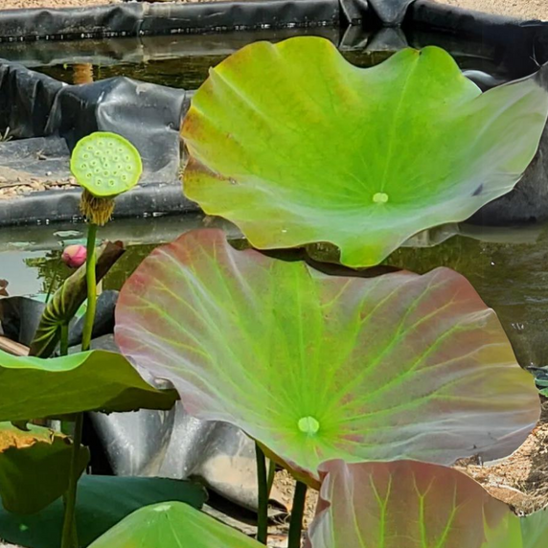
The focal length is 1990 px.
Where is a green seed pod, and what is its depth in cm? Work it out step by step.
Position in the image: (103, 172)
Endpoints: (94, 223), (111, 132)
Size in pixels = √((111 − 94)² + (223 − 132)²) = 93 px
True size ≈ 8.9 cm
Depth = focal length × true size ÷ size in pixels = 1990 × 8.9 ÷ 93 = 190.4 cm
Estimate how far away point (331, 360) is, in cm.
193.1
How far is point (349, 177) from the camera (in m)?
2.04
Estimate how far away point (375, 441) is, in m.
1.89
